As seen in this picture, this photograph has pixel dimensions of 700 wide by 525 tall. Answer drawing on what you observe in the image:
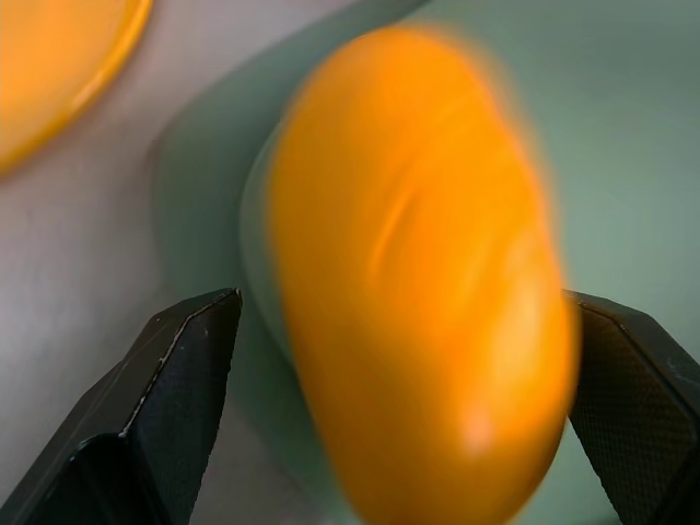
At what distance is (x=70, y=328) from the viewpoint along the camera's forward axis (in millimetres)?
109

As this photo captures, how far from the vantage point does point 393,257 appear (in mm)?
62

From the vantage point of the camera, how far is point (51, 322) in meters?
0.109

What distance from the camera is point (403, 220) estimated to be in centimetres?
6.3

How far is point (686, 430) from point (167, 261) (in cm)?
11.4

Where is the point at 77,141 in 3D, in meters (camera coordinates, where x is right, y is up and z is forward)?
(-0.081, 0.037, 0.125)

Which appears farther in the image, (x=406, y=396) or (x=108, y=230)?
(x=108, y=230)

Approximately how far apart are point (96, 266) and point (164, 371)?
6.8 cm

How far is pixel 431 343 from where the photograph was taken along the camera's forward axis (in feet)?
0.198

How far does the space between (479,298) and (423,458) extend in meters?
0.024

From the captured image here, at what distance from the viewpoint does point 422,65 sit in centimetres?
7.2

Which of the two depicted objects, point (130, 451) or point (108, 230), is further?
point (108, 230)

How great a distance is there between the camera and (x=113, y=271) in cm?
11.5

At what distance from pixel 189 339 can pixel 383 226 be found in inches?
1.50

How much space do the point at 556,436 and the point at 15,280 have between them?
130 millimetres

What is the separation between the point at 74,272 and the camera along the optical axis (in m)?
0.114

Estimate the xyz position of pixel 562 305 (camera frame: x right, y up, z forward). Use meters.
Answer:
(0.036, -0.007, 0.072)

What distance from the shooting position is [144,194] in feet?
0.401

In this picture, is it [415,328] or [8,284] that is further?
[8,284]

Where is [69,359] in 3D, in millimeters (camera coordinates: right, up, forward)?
(-71, -24, 107)

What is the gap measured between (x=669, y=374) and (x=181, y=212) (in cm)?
11.5
